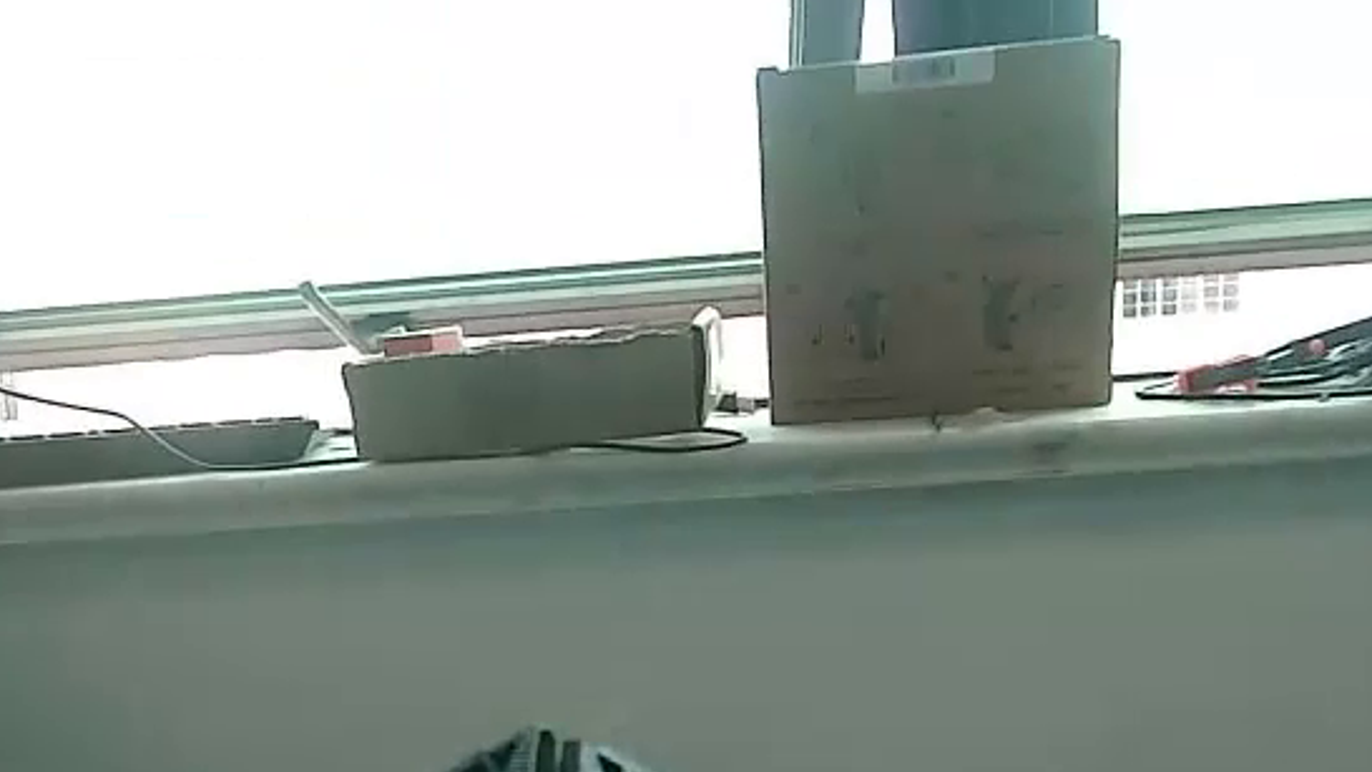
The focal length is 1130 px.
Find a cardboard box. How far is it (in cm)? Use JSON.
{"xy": [938, 187], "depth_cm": 56.6}
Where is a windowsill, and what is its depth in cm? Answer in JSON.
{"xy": [1127, 438], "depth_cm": 51.8}
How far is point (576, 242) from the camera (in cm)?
87.3
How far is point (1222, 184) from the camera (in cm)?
83.0
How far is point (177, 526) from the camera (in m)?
0.57
